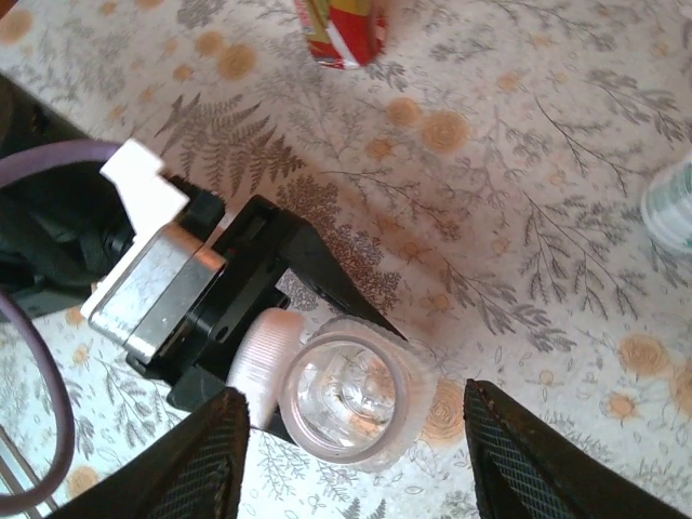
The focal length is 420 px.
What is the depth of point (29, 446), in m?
0.354
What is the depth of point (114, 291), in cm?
13.4
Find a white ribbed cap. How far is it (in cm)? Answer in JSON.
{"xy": [260, 357], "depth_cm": 13.1}
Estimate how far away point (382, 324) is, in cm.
20.2
